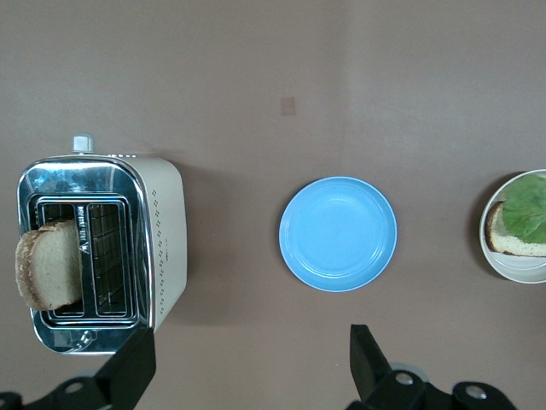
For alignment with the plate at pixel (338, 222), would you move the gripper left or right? right
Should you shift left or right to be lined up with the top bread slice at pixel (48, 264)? left
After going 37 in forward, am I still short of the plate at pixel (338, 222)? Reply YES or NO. NO
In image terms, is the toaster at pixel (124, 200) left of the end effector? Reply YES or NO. YES
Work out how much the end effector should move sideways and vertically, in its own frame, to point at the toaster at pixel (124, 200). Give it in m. left: 0.166 m, up: 0.053 m
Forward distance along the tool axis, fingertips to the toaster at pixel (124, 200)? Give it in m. 0.222 m
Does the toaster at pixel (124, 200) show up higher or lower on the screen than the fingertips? higher
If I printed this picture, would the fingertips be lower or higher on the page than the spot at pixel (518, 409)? higher
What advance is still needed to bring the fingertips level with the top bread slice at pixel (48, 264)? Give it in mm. 203 mm
